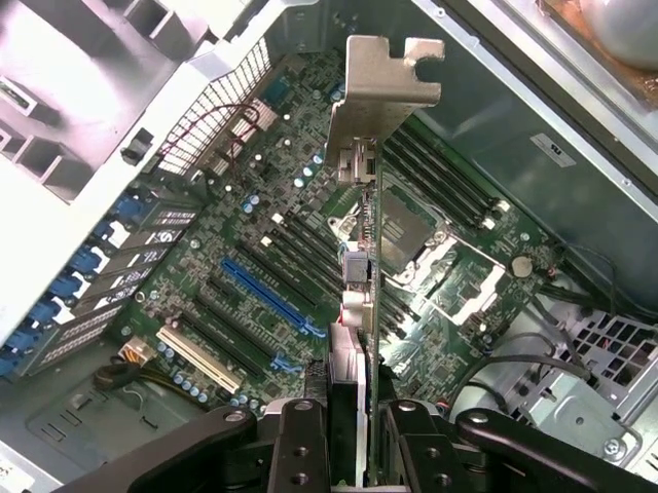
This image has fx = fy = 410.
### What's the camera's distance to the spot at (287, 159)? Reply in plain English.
Looks like 35.8 centimetres.

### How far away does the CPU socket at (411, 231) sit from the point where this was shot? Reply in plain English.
Around 36.5 centimetres.

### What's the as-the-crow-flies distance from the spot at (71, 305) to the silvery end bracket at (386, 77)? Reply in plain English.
approx 24.5 centimetres

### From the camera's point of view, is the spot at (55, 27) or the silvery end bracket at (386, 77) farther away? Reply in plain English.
The spot at (55, 27), it's more distant.

